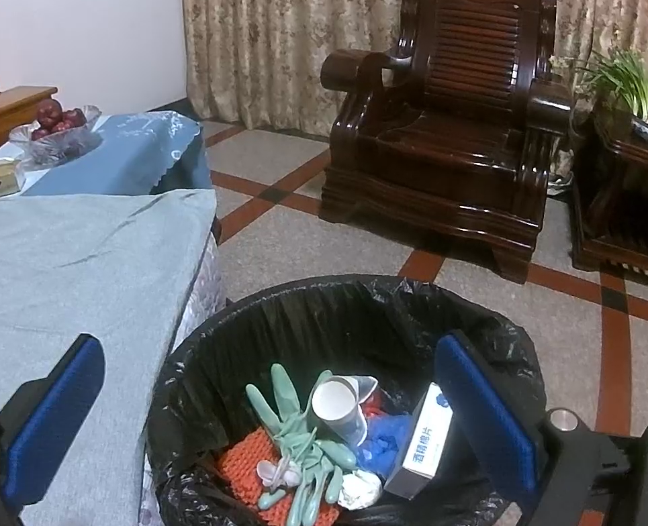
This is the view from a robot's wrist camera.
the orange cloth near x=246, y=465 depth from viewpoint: 399 millimetres
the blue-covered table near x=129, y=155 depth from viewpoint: 866 millimetres
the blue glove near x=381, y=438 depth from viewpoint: 417 millimetres
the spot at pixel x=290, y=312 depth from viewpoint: 463 millimetres
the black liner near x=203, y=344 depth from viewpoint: 393 millimetres
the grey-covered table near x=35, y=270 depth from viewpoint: 506 millimetres
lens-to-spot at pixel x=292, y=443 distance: 403 millimetres
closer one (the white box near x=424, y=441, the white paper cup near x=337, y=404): the white box
